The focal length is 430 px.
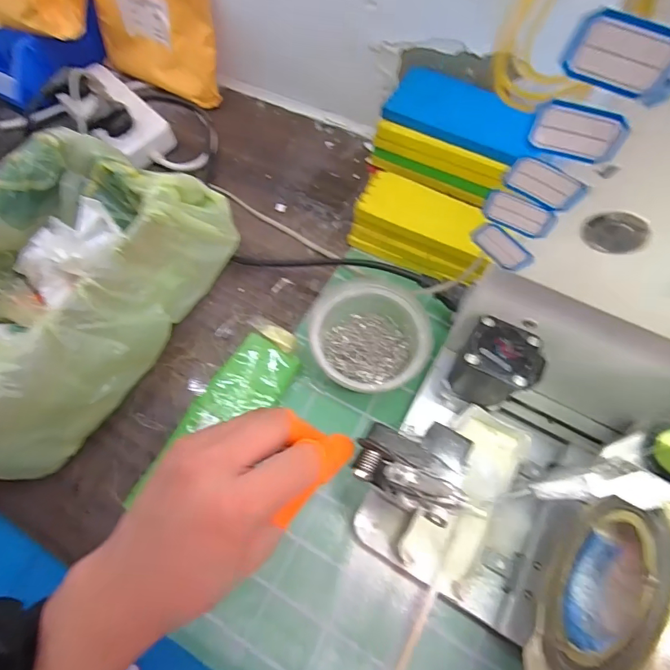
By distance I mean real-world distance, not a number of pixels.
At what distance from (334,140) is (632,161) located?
1.359 ft

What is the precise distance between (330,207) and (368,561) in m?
0.345

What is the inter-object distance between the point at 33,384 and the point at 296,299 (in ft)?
0.775

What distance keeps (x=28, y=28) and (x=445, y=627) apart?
70.9 centimetres

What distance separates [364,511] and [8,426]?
0.878 ft

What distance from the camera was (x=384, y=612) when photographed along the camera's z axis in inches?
12.79

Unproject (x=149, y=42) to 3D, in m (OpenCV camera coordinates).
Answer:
(-0.227, -0.358, 0.506)

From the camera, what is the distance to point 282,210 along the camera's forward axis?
476mm

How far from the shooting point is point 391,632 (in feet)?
1.049

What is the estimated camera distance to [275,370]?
0.372 m

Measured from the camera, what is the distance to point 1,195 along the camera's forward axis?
0.336m

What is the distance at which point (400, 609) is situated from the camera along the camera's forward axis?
32.5 centimetres

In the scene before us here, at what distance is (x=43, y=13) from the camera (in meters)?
0.451

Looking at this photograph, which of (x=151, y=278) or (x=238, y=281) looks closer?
(x=151, y=278)

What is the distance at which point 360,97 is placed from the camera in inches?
19.39

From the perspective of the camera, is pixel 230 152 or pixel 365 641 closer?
pixel 365 641

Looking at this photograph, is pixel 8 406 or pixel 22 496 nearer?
pixel 8 406

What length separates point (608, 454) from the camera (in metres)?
0.227

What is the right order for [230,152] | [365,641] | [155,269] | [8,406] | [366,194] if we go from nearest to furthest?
[8,406] → [365,641] → [155,269] → [366,194] → [230,152]

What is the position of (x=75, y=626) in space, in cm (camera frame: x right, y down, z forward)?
(-13.2, 14.7, 21.3)

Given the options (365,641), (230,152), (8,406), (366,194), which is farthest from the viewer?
(230,152)

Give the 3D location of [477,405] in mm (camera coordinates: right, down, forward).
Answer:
(104, 52, 333)

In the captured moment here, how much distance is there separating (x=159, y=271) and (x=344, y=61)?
1.042 ft
